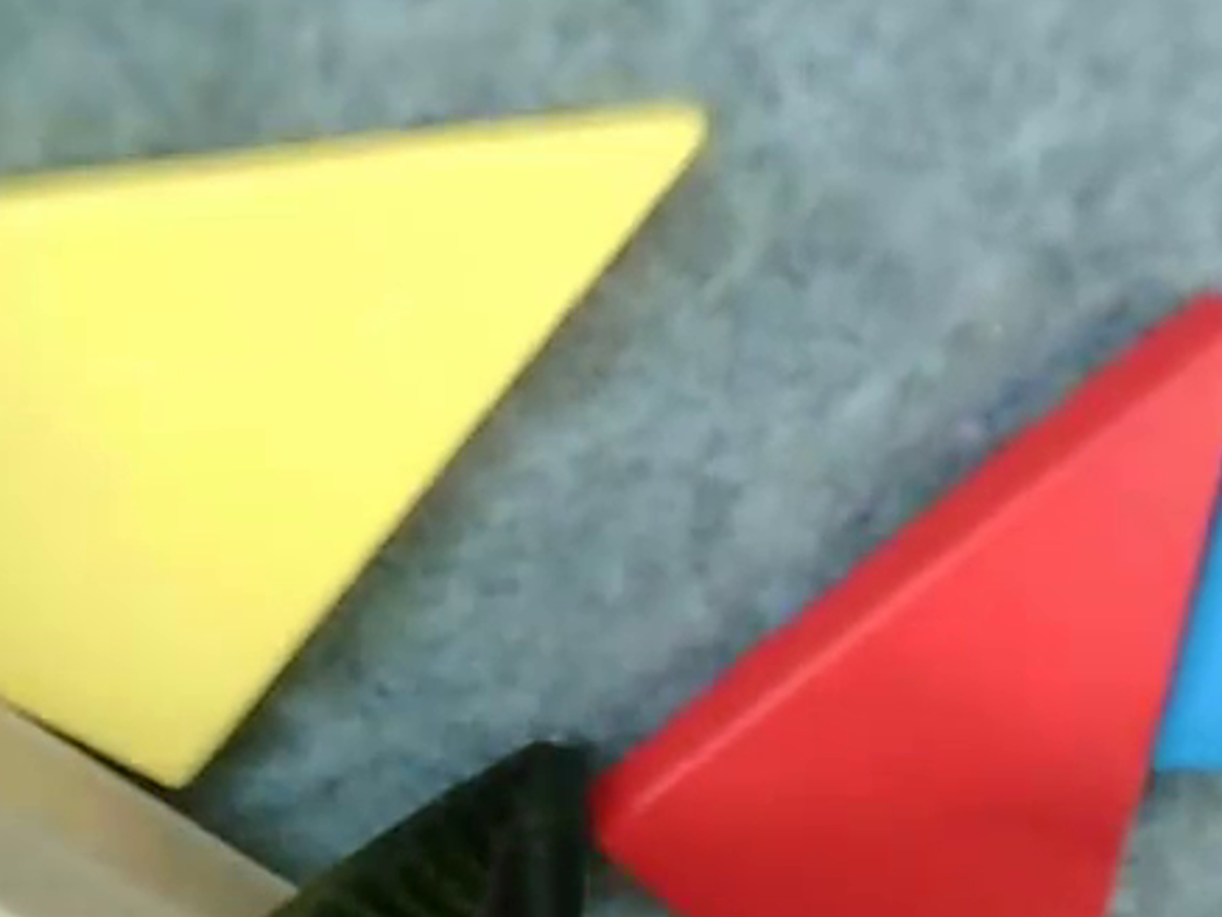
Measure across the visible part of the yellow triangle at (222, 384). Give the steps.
Actual span ≈ 4.0 cm
Opposite edges: (194, 162), (261, 692)
Apparent span = sqrt((261 - 194)^2 + (692 - 162)^2) = 534 px
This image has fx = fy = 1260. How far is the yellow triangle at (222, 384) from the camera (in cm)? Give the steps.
Depth = focal length * actual span / apparent span = 1260 * 4.0 / 534 = 9.4 cm
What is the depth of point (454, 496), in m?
0.102
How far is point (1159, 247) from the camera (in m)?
0.096
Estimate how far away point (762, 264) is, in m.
0.095
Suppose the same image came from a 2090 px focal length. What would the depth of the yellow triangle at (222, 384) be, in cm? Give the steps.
Depth = focal length * actual span / apparent span = 2090 * 4.0 / 534 = 15.7 cm
